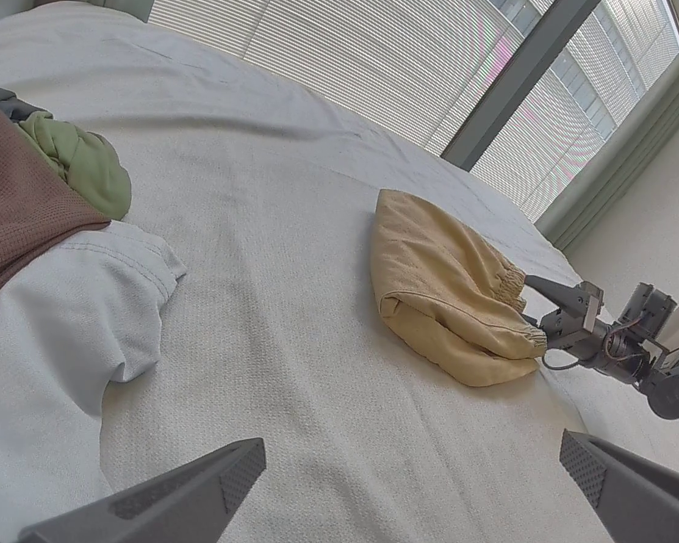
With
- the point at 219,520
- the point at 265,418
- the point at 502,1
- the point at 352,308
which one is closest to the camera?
the point at 219,520

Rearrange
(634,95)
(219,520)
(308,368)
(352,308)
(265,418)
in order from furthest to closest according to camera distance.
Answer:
(634,95) > (352,308) > (308,368) > (265,418) > (219,520)

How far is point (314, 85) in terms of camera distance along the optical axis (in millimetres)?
1076

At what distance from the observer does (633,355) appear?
269 millimetres

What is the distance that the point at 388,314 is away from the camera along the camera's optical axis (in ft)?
0.89

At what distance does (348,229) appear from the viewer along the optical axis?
38.8 centimetres

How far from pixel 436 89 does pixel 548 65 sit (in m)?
0.52

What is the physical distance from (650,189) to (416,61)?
1.61 meters

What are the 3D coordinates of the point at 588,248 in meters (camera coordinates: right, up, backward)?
(1.563, 0.164, -1.618)

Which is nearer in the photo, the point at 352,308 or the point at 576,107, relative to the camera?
the point at 352,308

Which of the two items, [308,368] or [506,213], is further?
[506,213]

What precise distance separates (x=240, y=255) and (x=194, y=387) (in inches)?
4.97

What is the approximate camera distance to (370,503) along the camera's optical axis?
0.16m

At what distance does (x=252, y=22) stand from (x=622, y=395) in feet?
4.64

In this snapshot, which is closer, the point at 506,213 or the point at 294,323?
the point at 294,323

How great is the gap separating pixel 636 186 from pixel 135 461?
237.1cm

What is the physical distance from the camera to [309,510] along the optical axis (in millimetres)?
149

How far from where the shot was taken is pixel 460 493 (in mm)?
185

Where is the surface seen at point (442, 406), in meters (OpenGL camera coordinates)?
(0.085, -0.115, -0.245)

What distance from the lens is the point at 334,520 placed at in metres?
0.15

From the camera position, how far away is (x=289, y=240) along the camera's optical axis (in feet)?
1.05

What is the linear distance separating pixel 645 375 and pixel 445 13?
1.33 metres

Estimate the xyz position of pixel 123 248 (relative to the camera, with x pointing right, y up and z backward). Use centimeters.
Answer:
(-13.5, 1.5, -18.3)
